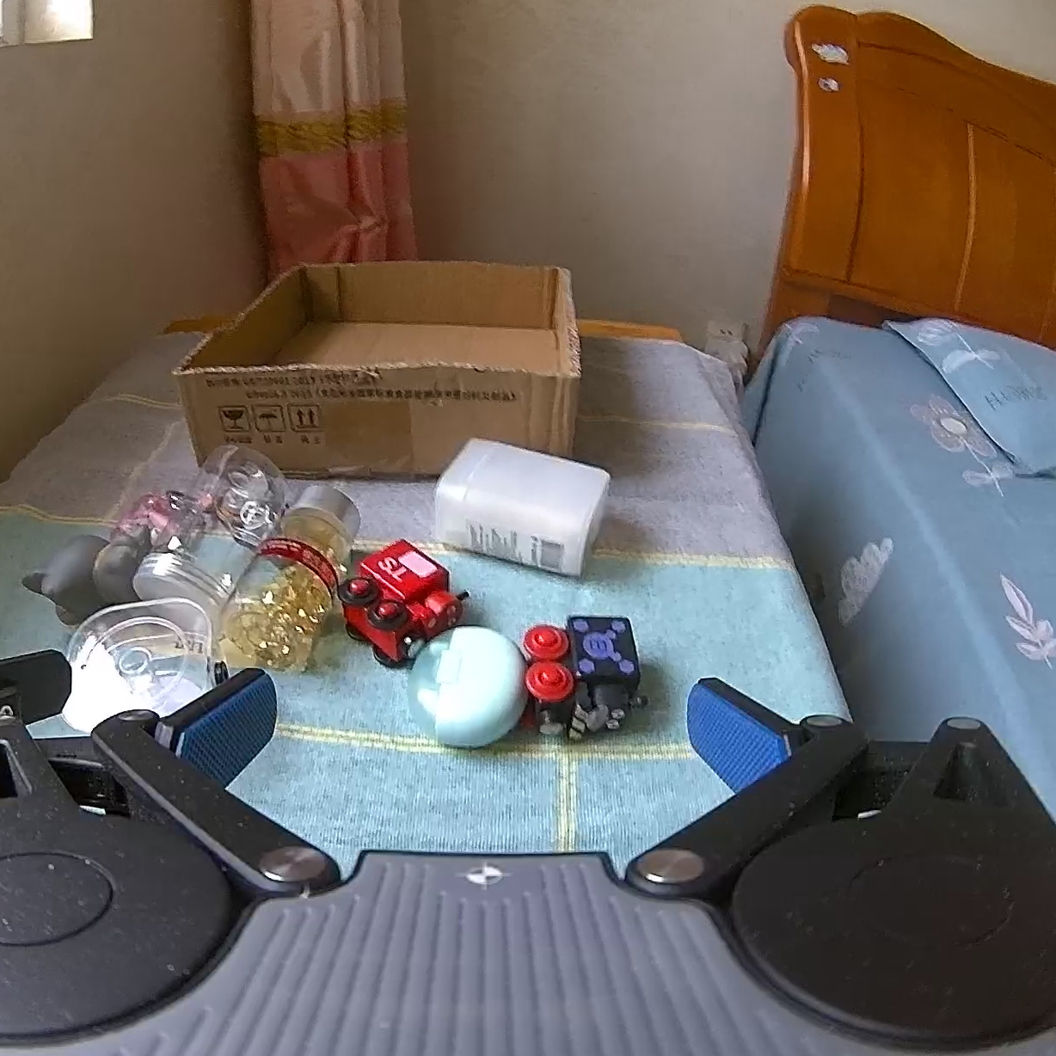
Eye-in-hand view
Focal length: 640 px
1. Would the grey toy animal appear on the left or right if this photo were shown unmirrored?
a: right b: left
b: left
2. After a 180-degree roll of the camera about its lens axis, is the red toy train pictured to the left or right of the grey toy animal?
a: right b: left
b: left
